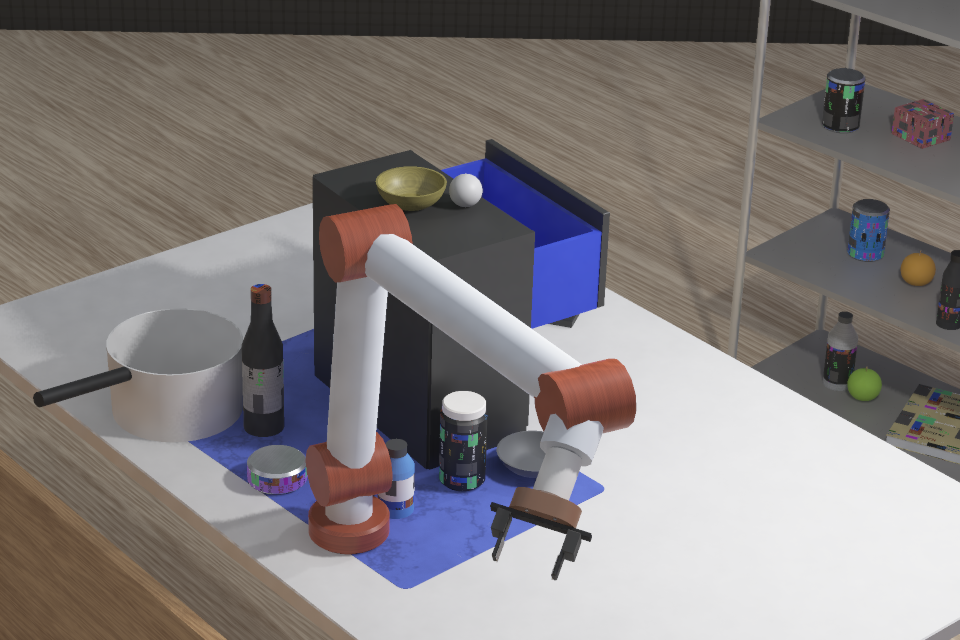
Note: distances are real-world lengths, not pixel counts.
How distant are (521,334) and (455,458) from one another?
52.0cm

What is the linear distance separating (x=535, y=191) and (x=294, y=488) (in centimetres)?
58.4

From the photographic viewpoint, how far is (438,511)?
3.13m

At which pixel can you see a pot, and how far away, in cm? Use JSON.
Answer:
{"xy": [168, 395], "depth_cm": 323.1}

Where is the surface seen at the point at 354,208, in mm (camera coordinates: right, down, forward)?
(-179, -159, 3205)

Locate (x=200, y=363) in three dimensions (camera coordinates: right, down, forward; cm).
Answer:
(-42.7, 6.6, 342.5)

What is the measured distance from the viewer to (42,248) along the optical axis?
16.937 ft

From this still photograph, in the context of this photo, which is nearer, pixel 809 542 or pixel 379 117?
pixel 809 542

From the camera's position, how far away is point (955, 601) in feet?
9.78

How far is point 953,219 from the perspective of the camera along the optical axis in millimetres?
5427

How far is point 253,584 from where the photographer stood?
158.95 inches

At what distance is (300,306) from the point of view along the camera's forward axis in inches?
143.48

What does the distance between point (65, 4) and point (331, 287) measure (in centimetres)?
322.4

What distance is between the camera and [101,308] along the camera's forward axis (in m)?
3.62

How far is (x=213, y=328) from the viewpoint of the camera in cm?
338.7

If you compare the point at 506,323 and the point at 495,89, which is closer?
the point at 506,323

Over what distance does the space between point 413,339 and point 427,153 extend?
2558 mm

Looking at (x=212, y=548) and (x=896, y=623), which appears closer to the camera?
(x=896, y=623)

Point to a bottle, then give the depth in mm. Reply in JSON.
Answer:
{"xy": [400, 481], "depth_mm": 3085}
